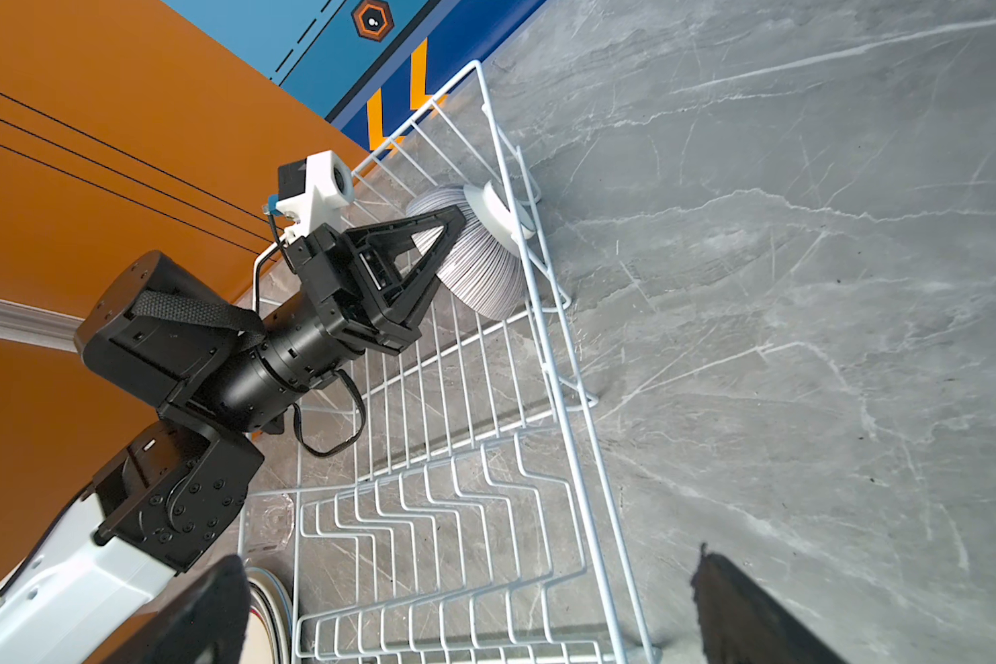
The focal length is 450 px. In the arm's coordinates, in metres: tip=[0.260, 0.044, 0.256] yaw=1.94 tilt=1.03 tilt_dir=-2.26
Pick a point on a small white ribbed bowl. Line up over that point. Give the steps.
Small white ribbed bowl: pixel (486, 270)
Where the gripper would land: (722, 531)
Gap right in the picture ≈ -0.108 m
Gap up in the picture ≈ 0.165 m
Picture right, in the arm's axes = (cos(yaw), sin(yaw)) = (cos(1.94), sin(1.94)) = (-0.361, 0.933)
Picture up, in the arm's axes = (-sin(yaw), cos(yaw)) = (-0.933, -0.361)
Move = gap right × picture right + gap up × picture up = -0.108 × (-0.361, 0.933) + 0.165 × (-0.933, -0.361) = (-0.115, -0.160) m
Goal = tip + move = (0.260, 0.044) + (-0.115, -0.160) = (0.145, -0.116) m
Length of the move = √((-0.115)² + (-0.160)²) = 0.197 m
Lined up to begin with (within 0.02 m)? 0.197 ≥ 0.02, so no
